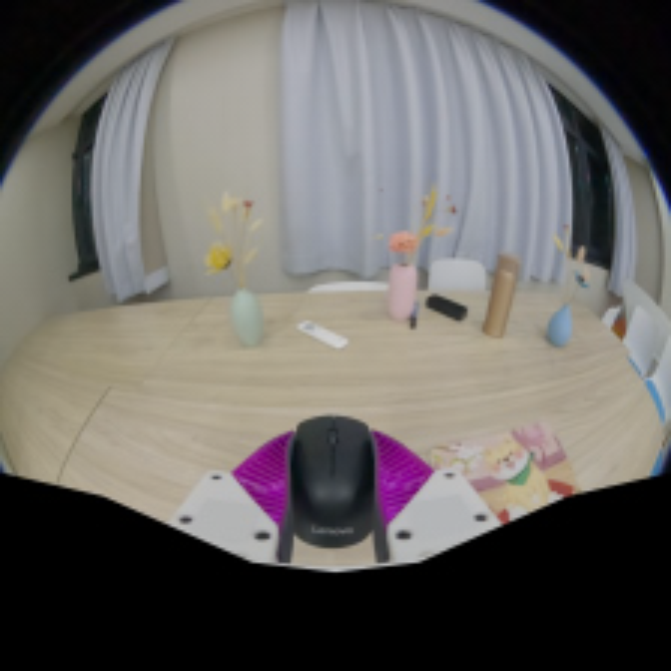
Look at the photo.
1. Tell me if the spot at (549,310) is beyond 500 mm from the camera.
yes
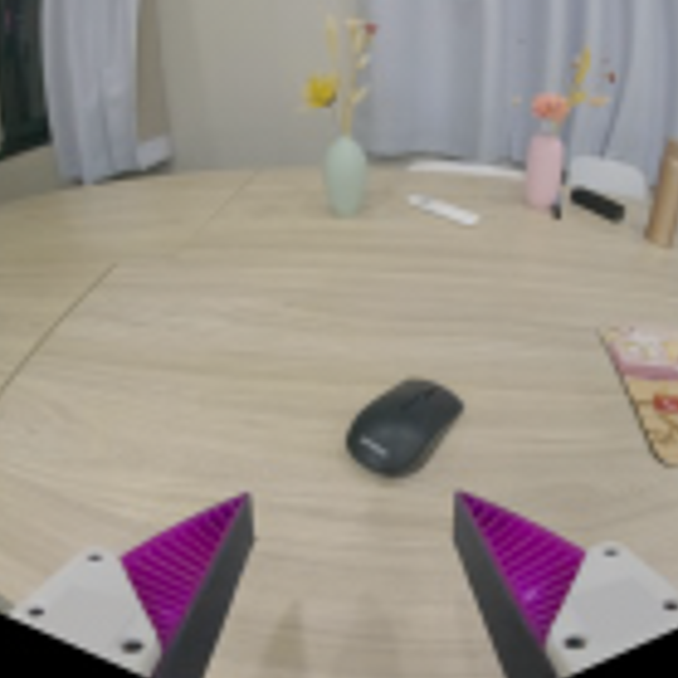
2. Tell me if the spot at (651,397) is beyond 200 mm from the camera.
yes
